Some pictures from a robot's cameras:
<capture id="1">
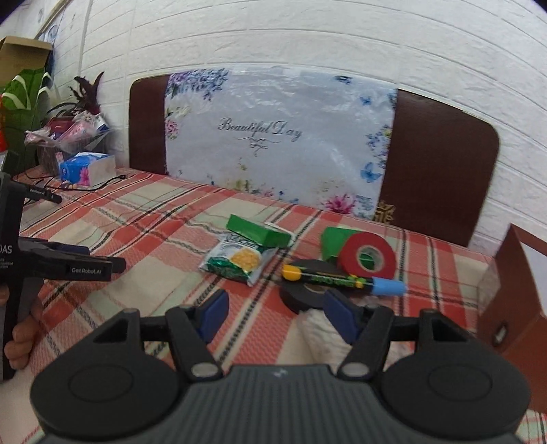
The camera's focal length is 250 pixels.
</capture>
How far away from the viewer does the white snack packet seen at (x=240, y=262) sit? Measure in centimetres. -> 25.0cm.
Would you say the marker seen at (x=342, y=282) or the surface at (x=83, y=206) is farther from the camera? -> The surface at (x=83, y=206).
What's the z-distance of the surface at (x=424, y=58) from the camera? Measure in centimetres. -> 29.2cm.
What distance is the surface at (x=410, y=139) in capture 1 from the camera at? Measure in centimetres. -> 34.7cm.
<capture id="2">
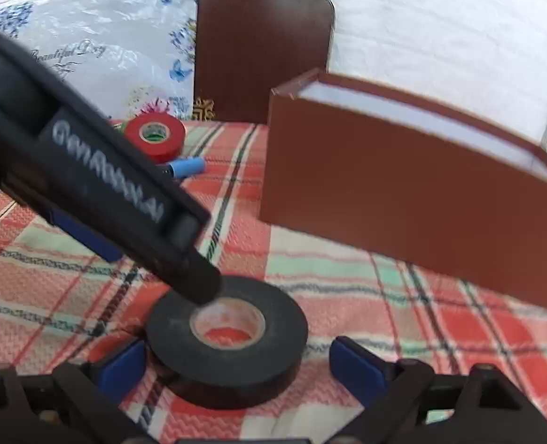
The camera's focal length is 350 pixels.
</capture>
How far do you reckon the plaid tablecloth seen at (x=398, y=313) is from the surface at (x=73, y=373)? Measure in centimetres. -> 17.4cm.
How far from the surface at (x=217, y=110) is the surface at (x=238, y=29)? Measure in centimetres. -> 13.3cm.
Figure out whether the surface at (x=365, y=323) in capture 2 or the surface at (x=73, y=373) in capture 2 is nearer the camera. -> The surface at (x=73, y=373) in capture 2.
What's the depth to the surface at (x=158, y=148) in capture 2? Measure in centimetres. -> 35.3cm.
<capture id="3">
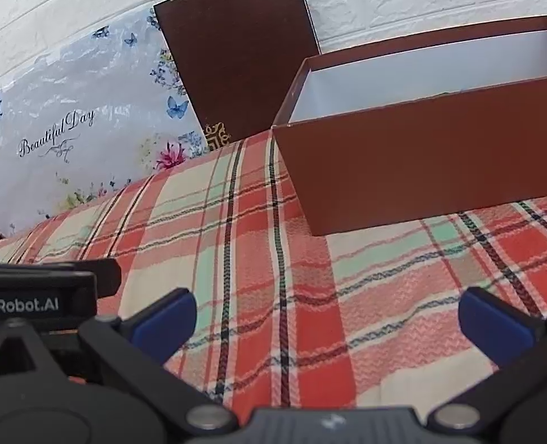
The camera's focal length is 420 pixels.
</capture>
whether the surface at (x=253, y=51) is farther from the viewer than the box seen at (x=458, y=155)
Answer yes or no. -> Yes.
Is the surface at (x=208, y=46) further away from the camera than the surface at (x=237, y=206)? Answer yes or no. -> Yes.
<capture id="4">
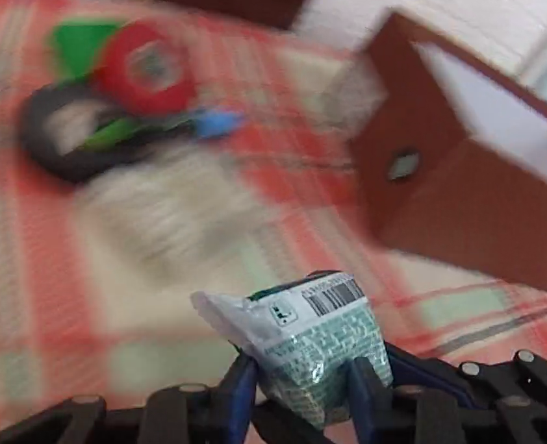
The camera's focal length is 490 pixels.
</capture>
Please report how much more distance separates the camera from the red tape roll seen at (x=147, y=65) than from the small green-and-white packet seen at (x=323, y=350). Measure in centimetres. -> 15.9cm.
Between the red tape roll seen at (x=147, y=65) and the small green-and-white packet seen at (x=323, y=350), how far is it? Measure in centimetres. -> 22.8cm.
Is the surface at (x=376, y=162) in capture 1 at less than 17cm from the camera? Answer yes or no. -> No.
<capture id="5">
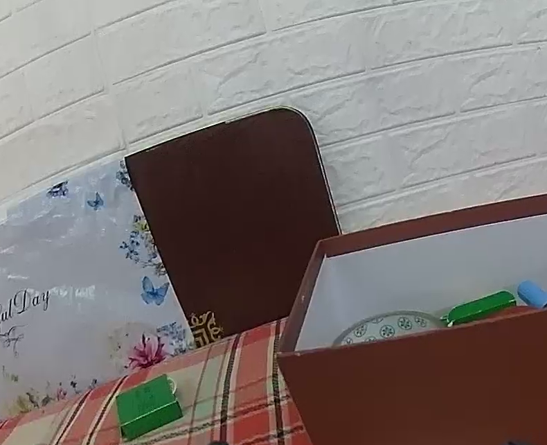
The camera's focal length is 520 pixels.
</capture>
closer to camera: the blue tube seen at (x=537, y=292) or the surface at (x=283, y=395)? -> The blue tube seen at (x=537, y=292).
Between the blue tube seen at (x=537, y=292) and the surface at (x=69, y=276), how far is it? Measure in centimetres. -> 48.9cm.
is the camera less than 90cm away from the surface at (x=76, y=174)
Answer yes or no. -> Yes.
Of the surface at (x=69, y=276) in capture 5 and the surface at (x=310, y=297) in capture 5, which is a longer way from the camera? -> The surface at (x=69, y=276) in capture 5.
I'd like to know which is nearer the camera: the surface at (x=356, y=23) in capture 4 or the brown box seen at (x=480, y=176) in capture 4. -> The brown box seen at (x=480, y=176) in capture 4.
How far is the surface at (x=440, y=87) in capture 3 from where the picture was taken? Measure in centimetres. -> 39.9cm.
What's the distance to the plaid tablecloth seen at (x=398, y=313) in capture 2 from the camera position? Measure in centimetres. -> 19.2cm.
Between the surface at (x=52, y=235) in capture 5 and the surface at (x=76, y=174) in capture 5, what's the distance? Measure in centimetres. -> 7.4cm.
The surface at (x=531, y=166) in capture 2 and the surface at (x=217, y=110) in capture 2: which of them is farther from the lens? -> The surface at (x=217, y=110) in capture 2.
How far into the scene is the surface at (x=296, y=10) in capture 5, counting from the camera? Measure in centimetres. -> 55.0cm.
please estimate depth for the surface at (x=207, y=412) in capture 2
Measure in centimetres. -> 11.6cm.
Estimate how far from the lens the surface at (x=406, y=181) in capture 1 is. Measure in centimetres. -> 37.7cm.
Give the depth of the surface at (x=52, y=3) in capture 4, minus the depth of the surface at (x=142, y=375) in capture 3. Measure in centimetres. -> 26.4cm.
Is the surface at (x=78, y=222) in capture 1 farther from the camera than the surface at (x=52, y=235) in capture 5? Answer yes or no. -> No.
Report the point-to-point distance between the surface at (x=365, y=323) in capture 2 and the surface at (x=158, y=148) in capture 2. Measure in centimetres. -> 27.7cm.
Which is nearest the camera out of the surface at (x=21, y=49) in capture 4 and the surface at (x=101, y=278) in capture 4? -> The surface at (x=101, y=278) in capture 4.
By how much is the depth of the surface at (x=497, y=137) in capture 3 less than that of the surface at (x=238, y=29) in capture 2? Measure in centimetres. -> 21.2cm.
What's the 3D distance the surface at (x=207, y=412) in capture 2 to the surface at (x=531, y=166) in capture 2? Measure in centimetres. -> 40.0cm.
